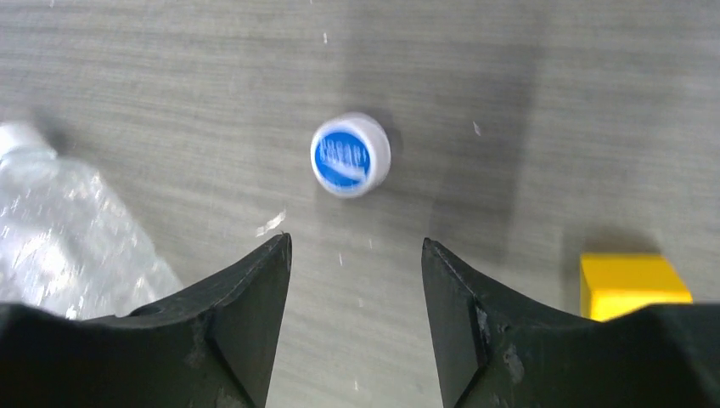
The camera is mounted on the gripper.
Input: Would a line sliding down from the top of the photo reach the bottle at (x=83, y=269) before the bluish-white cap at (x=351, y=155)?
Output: no
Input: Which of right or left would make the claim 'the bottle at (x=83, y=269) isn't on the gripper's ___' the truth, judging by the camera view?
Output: right
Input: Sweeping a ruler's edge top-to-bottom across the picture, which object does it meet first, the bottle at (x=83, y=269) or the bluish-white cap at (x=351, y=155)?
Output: the bluish-white cap
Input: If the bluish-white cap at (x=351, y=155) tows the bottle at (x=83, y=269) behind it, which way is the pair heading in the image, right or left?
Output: right
